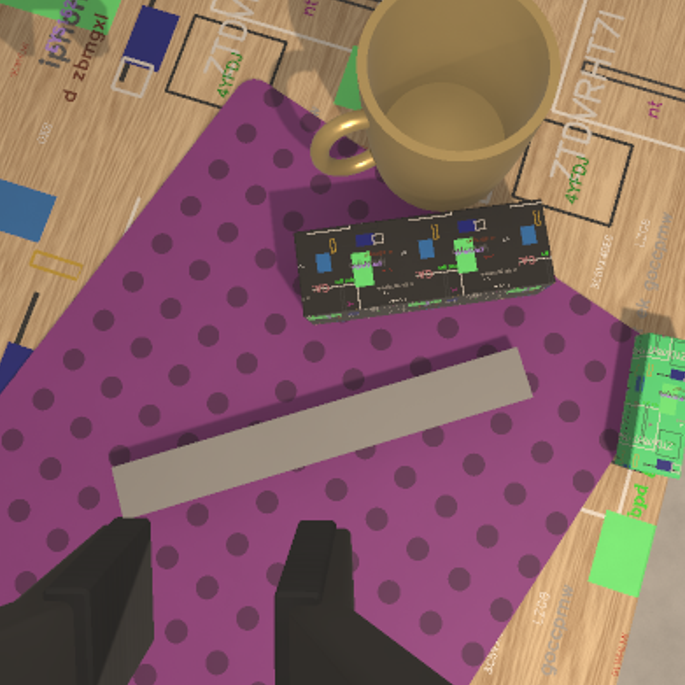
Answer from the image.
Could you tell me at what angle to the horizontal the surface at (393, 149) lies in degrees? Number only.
90
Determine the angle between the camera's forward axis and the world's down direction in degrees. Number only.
6
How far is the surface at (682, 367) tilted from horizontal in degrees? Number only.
0
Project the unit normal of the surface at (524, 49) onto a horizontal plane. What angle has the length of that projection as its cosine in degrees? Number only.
1
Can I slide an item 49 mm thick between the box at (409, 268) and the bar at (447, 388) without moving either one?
Nope.
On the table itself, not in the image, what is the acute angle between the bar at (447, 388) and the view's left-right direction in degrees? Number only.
16
